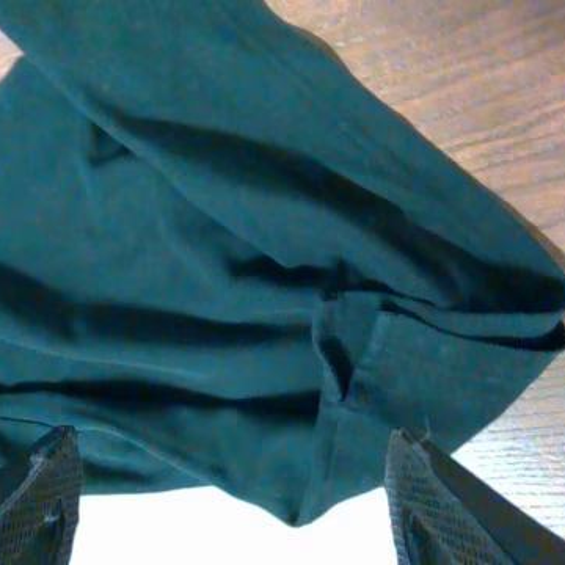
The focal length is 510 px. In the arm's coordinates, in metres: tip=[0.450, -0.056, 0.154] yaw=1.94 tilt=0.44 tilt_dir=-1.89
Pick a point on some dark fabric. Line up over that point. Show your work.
Dark fabric: pixel (176, 261)
Spot straight below the gripper: (345, 311)
Error right in the picture ≈ -0.090 m
Error up in the picture ≈ 0.018 m
Picture right, in the arm's axes = (cos(yaw), sin(yaw)) = (cos(1.94), sin(1.94)) = (-0.361, 0.933)
Picture up, in the arm's axes = (-sin(yaw), cos(yaw)) = (-0.933, -0.361)
Move = error right * picture right + error up * picture up = -0.090 * (-0.361, 0.933) + 0.018 * (-0.933, -0.361) = (0.016, -0.090) m
Target = tip + move = (0.450, -0.056) + (0.016, -0.090) = (0.466, -0.146) m
Length of the move = sqrt(0.016^2 + (-0.090)^2) = 0.091 m
Lined up already (within 0.02 m)? 0.091 >= 0.02, so no
